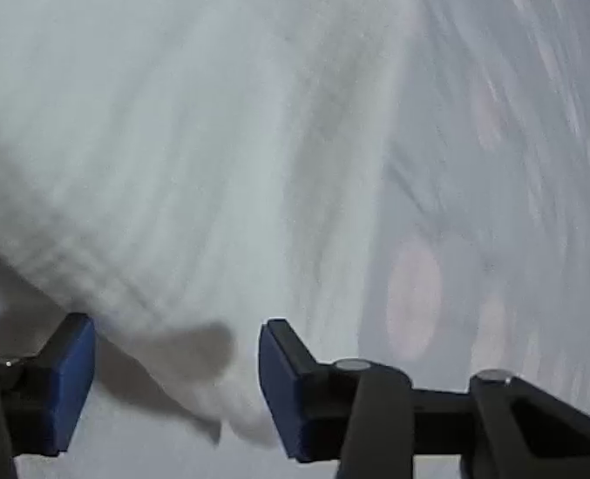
the spot at x=209, y=452 range from camera = 0.242 m.
the spot at x=542, y=239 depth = 0.628 m.
depth order the spot at x=44, y=420 vs the spot at x=445, y=50 - farther = The spot at x=445, y=50.
nearer of the spot at x=495, y=348 and the spot at x=176, y=300 = The spot at x=176, y=300.
